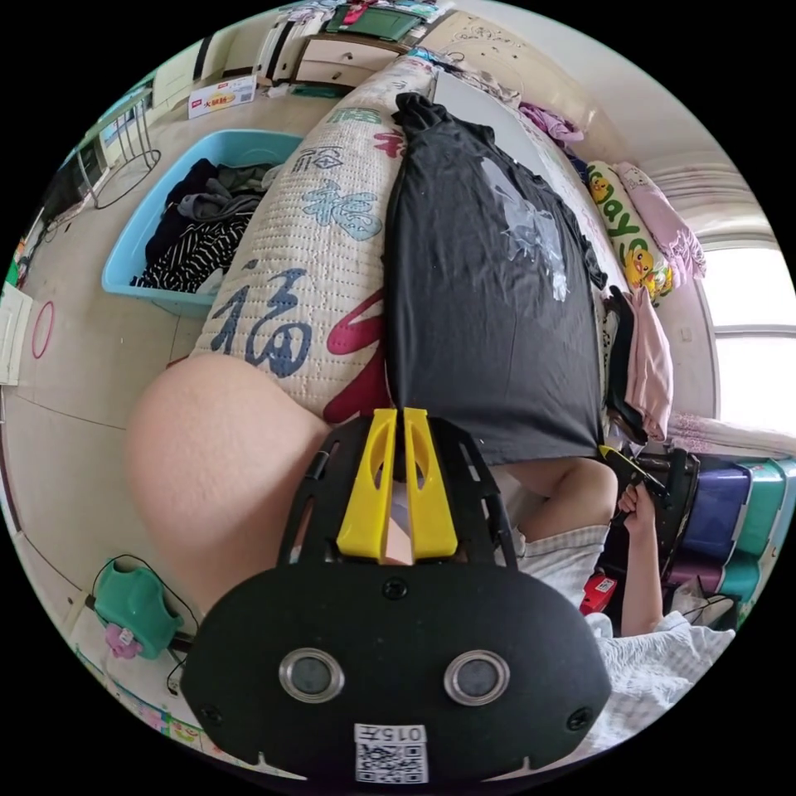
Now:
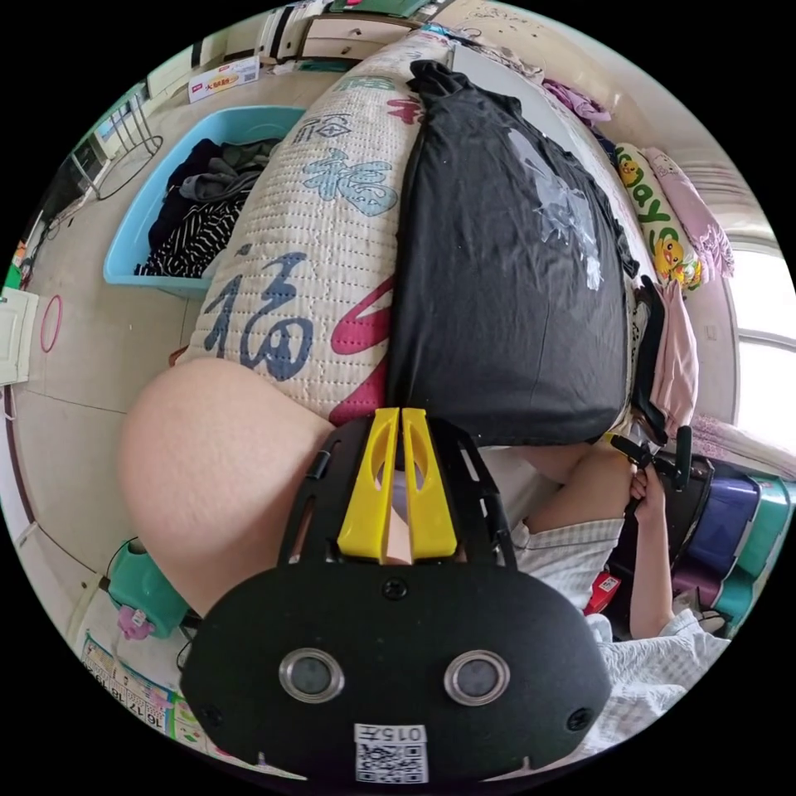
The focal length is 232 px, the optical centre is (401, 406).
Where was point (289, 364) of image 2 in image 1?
[290, 362]
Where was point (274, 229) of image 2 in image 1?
[278, 248]
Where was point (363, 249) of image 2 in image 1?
[354, 268]
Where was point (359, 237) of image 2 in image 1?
[350, 258]
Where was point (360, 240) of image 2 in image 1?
[351, 261]
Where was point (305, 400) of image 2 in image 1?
[303, 396]
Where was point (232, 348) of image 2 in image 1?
[238, 348]
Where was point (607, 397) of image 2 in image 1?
[580, 397]
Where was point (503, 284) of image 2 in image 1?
[474, 298]
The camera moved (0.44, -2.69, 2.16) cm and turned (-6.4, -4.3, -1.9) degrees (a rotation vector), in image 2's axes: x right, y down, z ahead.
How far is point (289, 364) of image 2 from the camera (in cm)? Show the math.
In image 1: (290, 362)
Lens distortion: too large to triangulate
Depth by eye: about 14.8 cm
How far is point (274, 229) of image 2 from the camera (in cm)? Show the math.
In image 1: (278, 248)
Lens distortion: too large to triangulate
Depth by eye: about 13.2 cm
